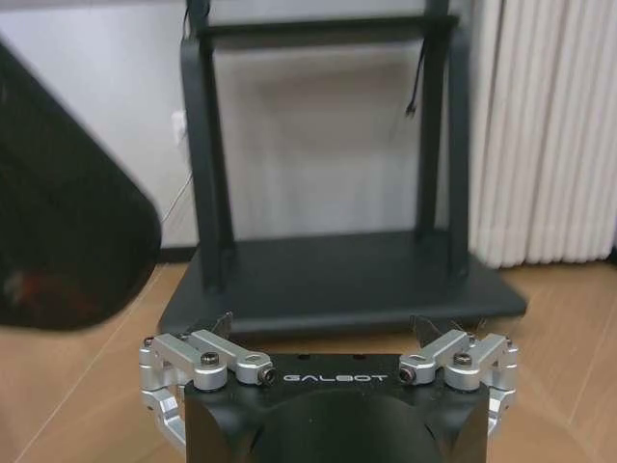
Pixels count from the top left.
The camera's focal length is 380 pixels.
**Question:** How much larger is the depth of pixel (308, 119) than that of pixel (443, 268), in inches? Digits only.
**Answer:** 6.4

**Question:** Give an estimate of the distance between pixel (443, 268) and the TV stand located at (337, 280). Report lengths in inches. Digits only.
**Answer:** 9.5

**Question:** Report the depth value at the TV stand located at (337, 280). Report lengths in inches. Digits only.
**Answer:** 32.3

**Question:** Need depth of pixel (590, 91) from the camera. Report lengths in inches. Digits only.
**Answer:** 32.9

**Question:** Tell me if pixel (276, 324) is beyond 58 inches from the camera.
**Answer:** no

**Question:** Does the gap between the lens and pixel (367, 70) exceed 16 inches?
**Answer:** yes

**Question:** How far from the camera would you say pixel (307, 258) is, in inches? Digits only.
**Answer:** 36.8

